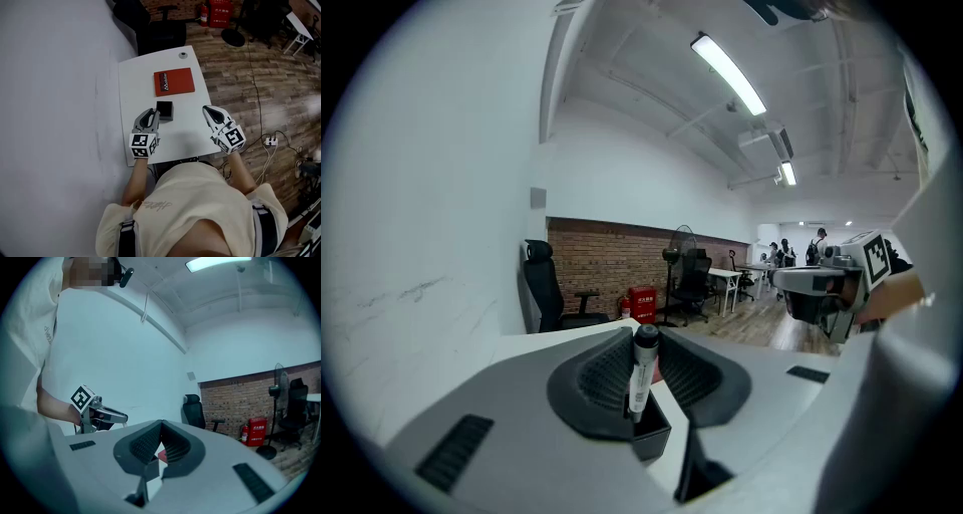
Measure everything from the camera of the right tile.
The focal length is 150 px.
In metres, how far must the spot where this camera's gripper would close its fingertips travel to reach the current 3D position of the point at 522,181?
1.198

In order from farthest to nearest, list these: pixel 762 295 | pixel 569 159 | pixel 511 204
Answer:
pixel 762 295 → pixel 569 159 → pixel 511 204

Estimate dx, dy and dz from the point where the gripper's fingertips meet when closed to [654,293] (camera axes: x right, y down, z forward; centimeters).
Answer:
(16.3, 47.8, 195.5)

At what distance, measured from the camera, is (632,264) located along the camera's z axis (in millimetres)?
2104

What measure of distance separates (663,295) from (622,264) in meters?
0.912

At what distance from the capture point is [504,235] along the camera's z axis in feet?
1.851

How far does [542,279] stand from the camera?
99.0 cm

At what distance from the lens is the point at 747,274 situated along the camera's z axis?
120.96 inches

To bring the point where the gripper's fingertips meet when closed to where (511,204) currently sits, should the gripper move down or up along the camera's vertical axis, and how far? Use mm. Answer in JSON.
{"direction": "up", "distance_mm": 326}

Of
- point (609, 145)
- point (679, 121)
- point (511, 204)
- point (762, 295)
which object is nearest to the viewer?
point (511, 204)

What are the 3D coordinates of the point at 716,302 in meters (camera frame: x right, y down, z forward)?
(1.561, 0.991, 2.914)

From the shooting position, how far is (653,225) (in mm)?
2093

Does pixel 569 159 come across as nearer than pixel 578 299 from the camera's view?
Yes

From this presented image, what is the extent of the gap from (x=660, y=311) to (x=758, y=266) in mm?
2852

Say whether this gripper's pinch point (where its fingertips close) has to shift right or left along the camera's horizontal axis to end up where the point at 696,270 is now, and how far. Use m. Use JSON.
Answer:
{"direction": "right", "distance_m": 0.885}

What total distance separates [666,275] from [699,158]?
2395mm

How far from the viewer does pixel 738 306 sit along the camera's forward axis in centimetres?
263.1

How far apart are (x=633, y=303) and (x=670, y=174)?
2013 millimetres

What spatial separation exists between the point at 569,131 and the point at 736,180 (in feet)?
12.379

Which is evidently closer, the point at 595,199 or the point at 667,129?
the point at 595,199

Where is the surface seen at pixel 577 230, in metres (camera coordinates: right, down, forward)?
(-0.762, -0.296, 1.684)

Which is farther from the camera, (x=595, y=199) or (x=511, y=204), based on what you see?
(x=595, y=199)

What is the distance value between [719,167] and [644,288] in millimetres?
3119

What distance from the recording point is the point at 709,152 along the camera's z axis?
8.254 ft

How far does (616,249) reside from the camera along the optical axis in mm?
1965

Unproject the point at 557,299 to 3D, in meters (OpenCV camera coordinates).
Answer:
(-0.726, 0.374, 1.186)

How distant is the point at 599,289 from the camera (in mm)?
1871
